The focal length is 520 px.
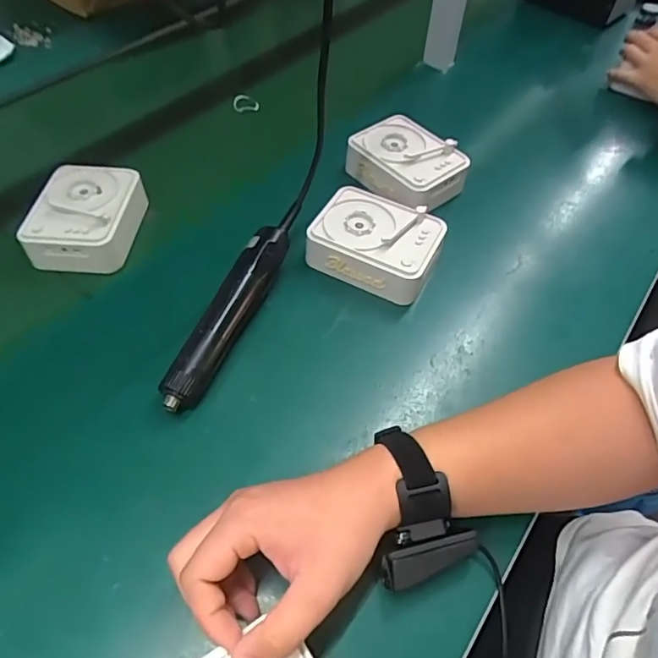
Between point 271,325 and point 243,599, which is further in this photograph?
point 271,325

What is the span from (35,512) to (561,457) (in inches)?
15.16

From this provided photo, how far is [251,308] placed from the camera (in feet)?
1.630

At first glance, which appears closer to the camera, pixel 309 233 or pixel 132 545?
pixel 132 545

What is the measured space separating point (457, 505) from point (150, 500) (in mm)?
233

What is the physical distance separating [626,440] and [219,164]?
0.663 metres

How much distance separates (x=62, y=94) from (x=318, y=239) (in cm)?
59.3

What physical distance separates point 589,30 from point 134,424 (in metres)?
1.003

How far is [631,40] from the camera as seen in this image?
0.751m

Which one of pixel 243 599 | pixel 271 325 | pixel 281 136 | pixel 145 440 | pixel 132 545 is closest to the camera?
pixel 243 599

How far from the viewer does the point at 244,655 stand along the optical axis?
300 mm

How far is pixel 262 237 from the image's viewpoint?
0.522 metres

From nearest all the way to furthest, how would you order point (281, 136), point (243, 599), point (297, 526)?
1. point (297, 526)
2. point (243, 599)
3. point (281, 136)

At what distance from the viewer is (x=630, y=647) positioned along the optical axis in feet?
1.103

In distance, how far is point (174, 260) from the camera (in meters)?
0.602

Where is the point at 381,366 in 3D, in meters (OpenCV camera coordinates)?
(0.049, 0.036, 0.497)

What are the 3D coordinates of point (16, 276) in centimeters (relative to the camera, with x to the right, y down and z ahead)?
(-33.5, -5.7, 56.1)

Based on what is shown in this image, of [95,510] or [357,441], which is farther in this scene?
[357,441]

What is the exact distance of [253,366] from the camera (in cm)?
48.1

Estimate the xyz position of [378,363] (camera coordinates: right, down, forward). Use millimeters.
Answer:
(47, 33, 500)

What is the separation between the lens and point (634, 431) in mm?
373

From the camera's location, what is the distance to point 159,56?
31.57 inches

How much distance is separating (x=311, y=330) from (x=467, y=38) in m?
0.596
